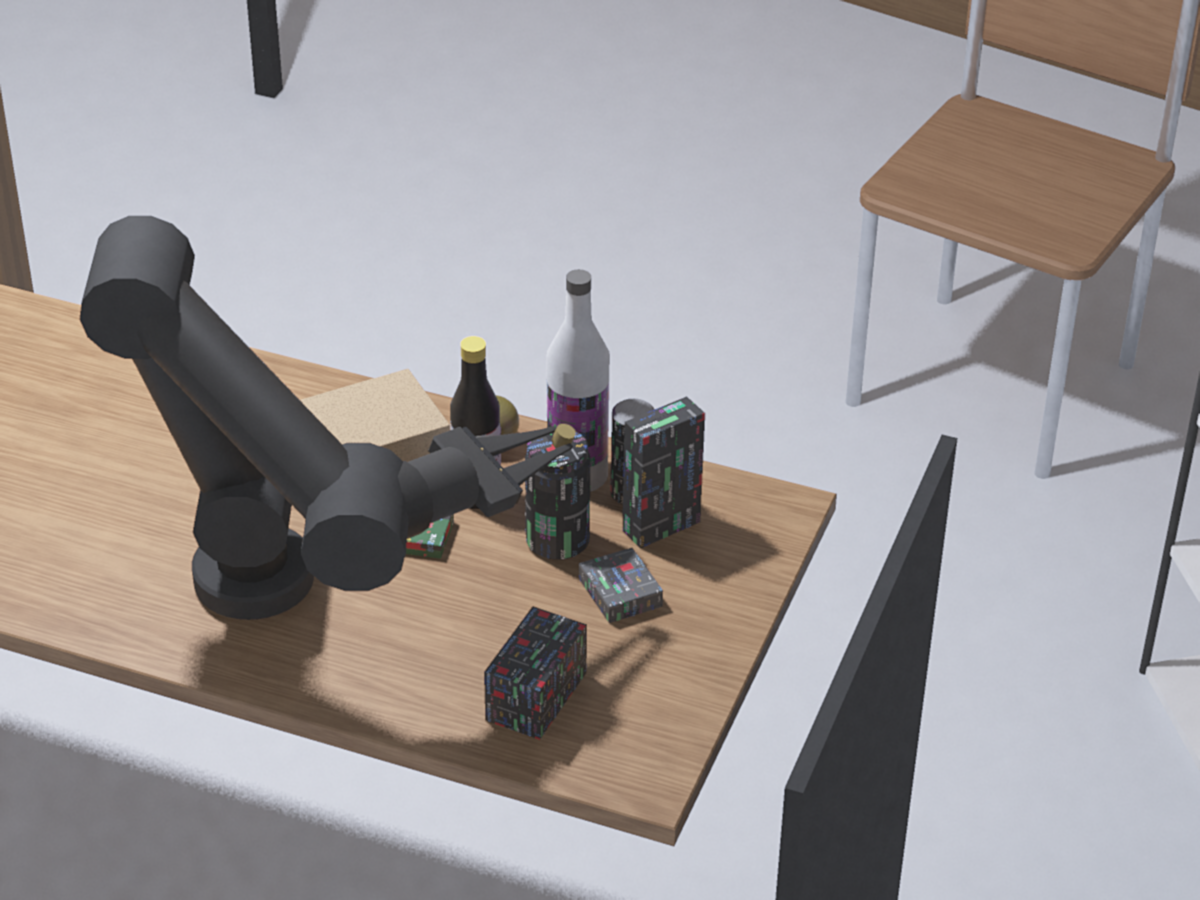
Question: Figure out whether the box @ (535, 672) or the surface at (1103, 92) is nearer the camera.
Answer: box @ (535, 672)

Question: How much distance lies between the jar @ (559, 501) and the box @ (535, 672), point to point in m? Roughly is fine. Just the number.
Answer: 0.3

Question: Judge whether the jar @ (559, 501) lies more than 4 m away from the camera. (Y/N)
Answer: N

